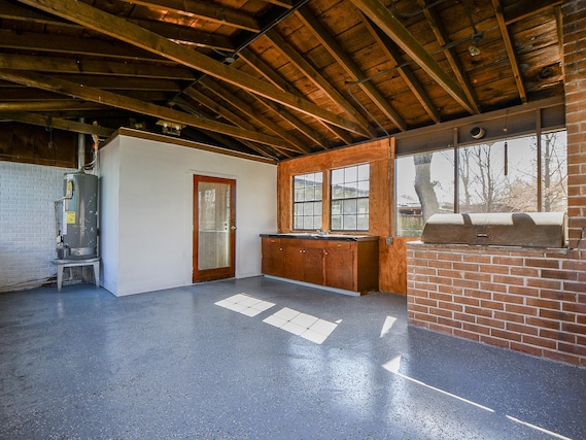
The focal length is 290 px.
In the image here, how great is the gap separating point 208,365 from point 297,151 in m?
4.83

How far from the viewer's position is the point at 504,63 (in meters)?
3.33

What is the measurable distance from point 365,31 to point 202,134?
437cm

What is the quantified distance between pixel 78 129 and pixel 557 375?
7338mm

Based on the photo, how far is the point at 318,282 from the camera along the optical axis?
5.31m

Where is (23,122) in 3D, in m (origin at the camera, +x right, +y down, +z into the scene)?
(-4.53, -1.65, 5.11)

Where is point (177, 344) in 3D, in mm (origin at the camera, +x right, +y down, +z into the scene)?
(-1135, 1232, 2936)

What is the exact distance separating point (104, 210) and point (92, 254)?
0.82 meters

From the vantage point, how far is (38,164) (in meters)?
5.56

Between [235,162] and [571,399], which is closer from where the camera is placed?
[571,399]

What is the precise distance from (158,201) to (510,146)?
561 cm

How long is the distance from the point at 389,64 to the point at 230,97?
9.05 ft

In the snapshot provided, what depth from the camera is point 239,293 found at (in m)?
5.05

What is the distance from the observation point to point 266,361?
8.37 ft

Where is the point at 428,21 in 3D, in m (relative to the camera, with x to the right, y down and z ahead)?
(1.39, -2.02, 2.91)

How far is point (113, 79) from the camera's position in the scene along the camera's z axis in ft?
14.9

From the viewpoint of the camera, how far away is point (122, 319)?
12.1 feet

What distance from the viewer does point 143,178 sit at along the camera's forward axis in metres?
5.16

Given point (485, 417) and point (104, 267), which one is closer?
point (485, 417)

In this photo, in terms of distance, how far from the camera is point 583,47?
2.33 meters

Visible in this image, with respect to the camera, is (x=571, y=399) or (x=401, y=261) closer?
(x=571, y=399)

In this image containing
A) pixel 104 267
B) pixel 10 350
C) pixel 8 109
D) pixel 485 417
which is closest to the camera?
pixel 485 417

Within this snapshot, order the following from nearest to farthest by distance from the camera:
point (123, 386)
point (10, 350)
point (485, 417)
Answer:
1. point (485, 417)
2. point (123, 386)
3. point (10, 350)
